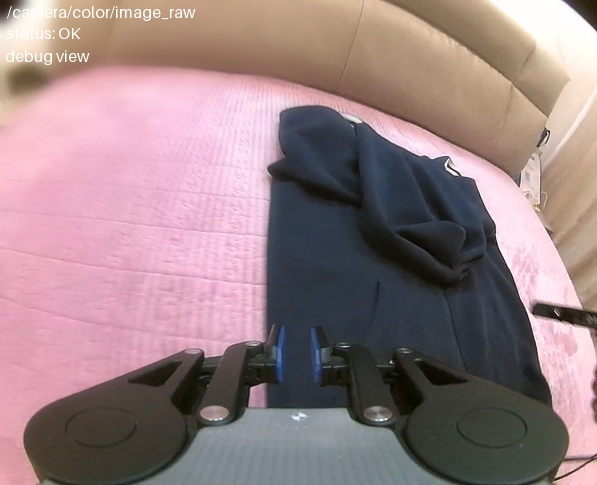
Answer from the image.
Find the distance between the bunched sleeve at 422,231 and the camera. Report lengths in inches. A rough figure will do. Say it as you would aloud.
Fifteen inches.
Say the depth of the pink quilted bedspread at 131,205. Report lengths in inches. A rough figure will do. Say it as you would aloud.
Twelve inches.
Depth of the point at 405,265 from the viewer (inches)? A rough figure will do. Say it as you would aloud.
Fifteen inches.
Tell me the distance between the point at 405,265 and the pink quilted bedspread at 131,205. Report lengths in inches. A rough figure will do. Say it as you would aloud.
Fifteen inches.
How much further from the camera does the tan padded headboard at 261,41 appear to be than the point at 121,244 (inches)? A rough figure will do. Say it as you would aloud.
Eleven inches.
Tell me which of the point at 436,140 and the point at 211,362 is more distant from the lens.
The point at 436,140.
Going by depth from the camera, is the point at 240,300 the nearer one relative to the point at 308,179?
Yes.
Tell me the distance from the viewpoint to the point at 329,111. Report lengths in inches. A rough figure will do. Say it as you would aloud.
Nineteen inches.
